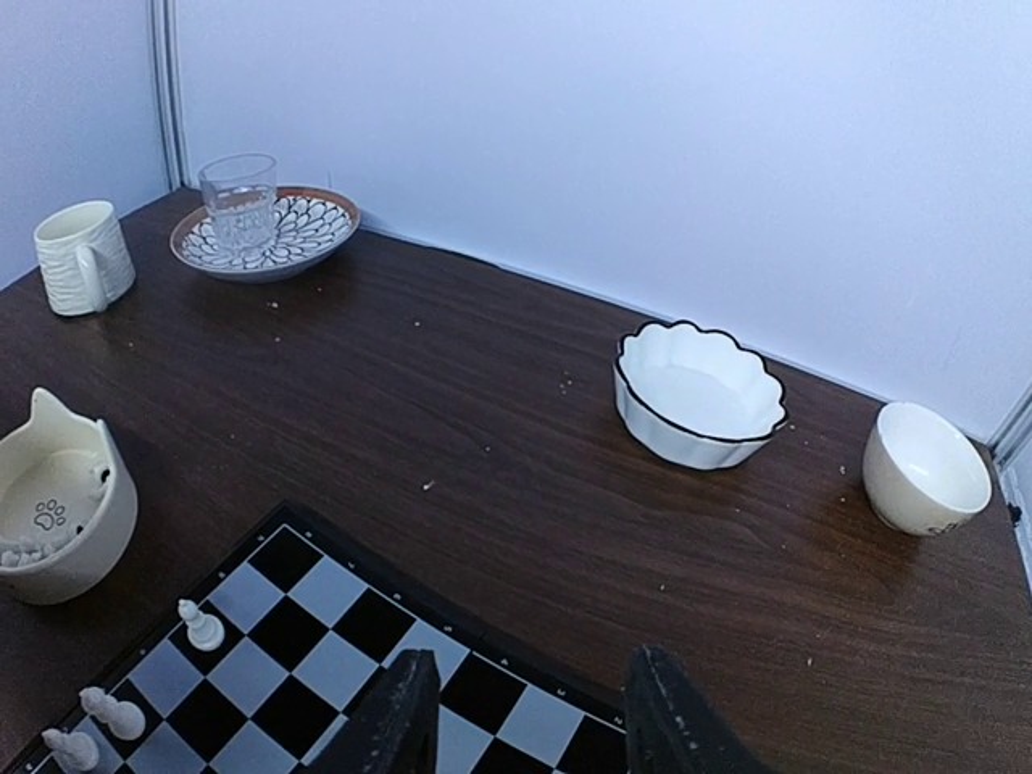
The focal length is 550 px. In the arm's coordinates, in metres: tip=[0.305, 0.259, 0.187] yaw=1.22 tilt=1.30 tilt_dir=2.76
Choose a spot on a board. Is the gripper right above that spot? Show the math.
Board: at (316, 613)
Spot straight below the gripper: below the picture
Error right in the picture ≈ -0.092 m
Error up in the picture ≈ 0.082 m
Picture right, in the arm's axes = (cos(yaw), sin(yaw)) = (cos(1.22), sin(1.22)) = (0.344, 0.939)
Picture up, in the arm's axes = (-sin(yaw), cos(yaw)) = (-0.939, 0.344)
Move = error right * picture right + error up * picture up = -0.092 * (0.344, 0.939) + 0.082 * (-0.939, 0.344) = (-0.109, -0.058) m
Target = tip + move = (0.305, 0.259) + (-0.109, -0.058) = (0.196, 0.201) m
Length of the move = sqrt((-0.109)^2 + (-0.058)^2) = 0.123 m
Lined up (within 0.02 m)? 0.123 >= 0.02, so no
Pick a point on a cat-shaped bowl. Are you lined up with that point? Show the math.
Cat-shaped bowl: at (66, 484)
Spot straight below the gripper: below the picture
Error right in the picture ≈ -0.294 m
Error up in the picture ≈ 0.133 m
Picture right, in the arm's axes = (cos(yaw), sin(yaw)) = (cos(1.22), sin(1.22)) = (0.344, 0.939)
Picture up, in the arm's axes = (-sin(yaw), cos(yaw)) = (-0.939, 0.344)
Move = error right * picture right + error up * picture up = -0.294 * (0.344, 0.939) + 0.133 * (-0.939, 0.344) = (-0.226, -0.230) m
Target = tip + move = (0.305, 0.259) + (-0.226, -0.230) = (0.079, 0.029) m
Length of the move = sqrt((-0.226)^2 + (-0.230)^2) = 0.322 m
Lined up (within 0.02 m)? 0.322 >= 0.02, so no
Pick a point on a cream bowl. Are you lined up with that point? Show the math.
Cream bowl: at (919, 463)
Spot straight below the gripper: below the picture
Error right in the picture ≈ 0.358 m
Error up in the picture ≈ 0.216 m
Picture right, in the arm's axes = (cos(yaw), sin(yaw)) = (cos(1.22), sin(1.22)) = (0.344, 0.939)
Picture up, in the arm's axes = (-sin(yaw), cos(yaw)) = (-0.939, 0.344)
Move = error right * picture right + error up * picture up = 0.358 * (0.344, 0.939) + 0.216 * (-0.939, 0.344) = (-0.080, 0.410) m
Target = tip + move = (0.305, 0.259) + (-0.080, 0.410) = (0.225, 0.669) m
Length of the move = sqrt((-0.080)^2 + 0.410^2) = 0.418 m
Lined up (within 0.02 m)? 0.418 >= 0.02, so no
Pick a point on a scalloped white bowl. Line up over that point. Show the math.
Scalloped white bowl: at (700, 399)
Spot straight below the gripper: below the picture
Error right in the picture ≈ 0.162 m
Error up in the picture ≈ 0.291 m
Picture right, in the arm's axes = (cos(yaw), sin(yaw)) = (cos(1.22), sin(1.22)) = (0.344, 0.939)
Picture up, in the arm's axes = (-sin(yaw), cos(yaw)) = (-0.939, 0.344)
Move = error right * picture right + error up * picture up = 0.162 * (0.344, 0.939) + 0.291 * (-0.939, 0.344) = (-0.218, 0.252) m
Target = tip + move = (0.305, 0.259) + (-0.218, 0.252) = (0.087, 0.511) m
Length of the move = sqrt((-0.218)^2 + 0.252^2) = 0.333 m
Lined up before the move (within 0.02 m)? 0.333 >= 0.02, so no
